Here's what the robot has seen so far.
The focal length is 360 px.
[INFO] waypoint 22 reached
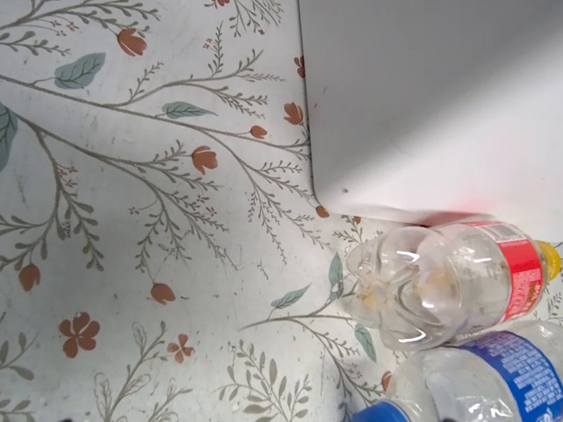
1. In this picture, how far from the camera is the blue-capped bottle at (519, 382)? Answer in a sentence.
The range from the camera to the blue-capped bottle at (519, 382) is 193 millimeters.
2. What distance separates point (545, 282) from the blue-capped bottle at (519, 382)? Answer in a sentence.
Between point (545, 282) and the blue-capped bottle at (519, 382), the distance is 59 millimeters.
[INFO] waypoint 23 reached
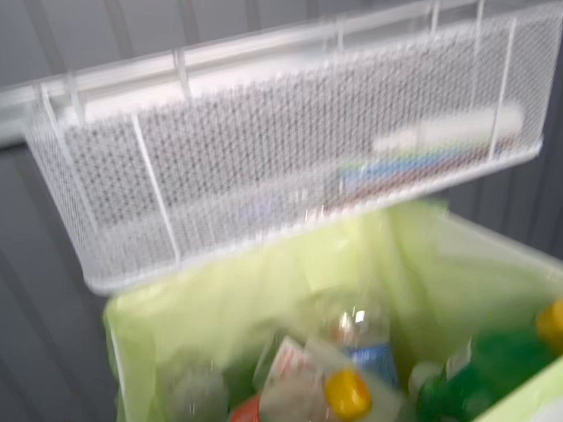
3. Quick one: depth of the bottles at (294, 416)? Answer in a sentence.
Seen from the camera, the bottles at (294, 416) lies at a depth of 237 millimeters.
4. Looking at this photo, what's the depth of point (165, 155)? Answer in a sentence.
In camera coordinates, point (165, 155) has a depth of 218 millimeters.
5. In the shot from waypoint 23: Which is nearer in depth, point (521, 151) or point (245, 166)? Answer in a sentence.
Measured from the camera, the closer of point (521, 151) and point (245, 166) is point (245, 166).
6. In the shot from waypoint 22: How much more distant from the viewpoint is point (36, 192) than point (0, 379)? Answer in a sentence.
Depth-wise, point (36, 192) exceeds point (0, 379) by 27 millimeters.
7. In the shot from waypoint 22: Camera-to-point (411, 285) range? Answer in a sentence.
In camera coordinates, point (411, 285) has a depth of 181 millimeters.
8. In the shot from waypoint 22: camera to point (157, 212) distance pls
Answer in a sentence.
Looking through the camera, point (157, 212) is about 182 millimeters away.
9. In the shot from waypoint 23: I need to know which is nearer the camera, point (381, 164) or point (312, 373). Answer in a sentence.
Between point (381, 164) and point (312, 373), the one more in the foreground is point (312, 373).
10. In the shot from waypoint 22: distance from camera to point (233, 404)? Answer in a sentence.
Point (233, 404) is at a depth of 171 millimeters.
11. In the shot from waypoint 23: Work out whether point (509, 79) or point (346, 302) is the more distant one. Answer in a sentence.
Of point (509, 79) and point (346, 302), the more distant from the viewpoint is point (346, 302).
